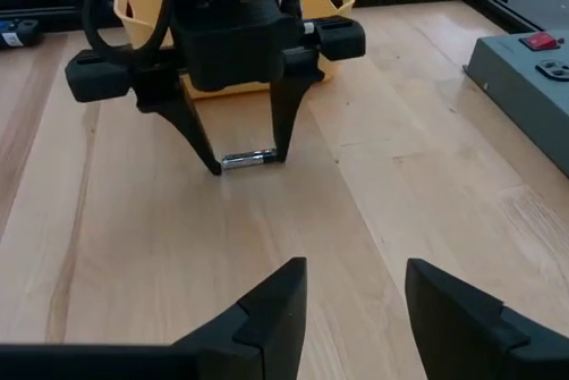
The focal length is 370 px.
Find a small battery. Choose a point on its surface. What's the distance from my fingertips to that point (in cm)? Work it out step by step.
Where the fingertips would meet: at (360, 269), depth ≈ 10.9 cm
Small battery: at (255, 158), depth ≈ 29.0 cm
Forward = object depth - fingertip depth = 29.0 - 10.9 = 18.1 cm
Right of the fingertips ≈ -6.5 cm
Down from the fingertips ≈ -5.7 cm
Total distance = √(forward² + right² + down²) = √(18.1² + (-6.5)² + (-5.7)²) = 20.1 cm
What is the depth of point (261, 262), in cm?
23.0
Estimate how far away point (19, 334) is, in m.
0.19
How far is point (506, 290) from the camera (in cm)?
22.5
